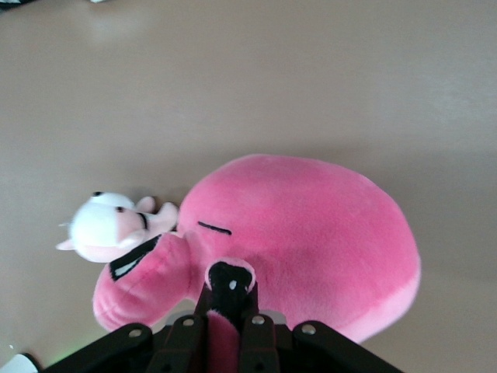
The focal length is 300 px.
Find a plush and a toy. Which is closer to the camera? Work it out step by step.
Plush: at (324, 238), depth ~ 18.7 cm
Toy: at (109, 227), depth ~ 44.4 cm
Comparison: 18.7 < 44.4
Answer: plush
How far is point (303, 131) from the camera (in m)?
0.44
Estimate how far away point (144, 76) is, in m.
0.55
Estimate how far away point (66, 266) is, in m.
0.76
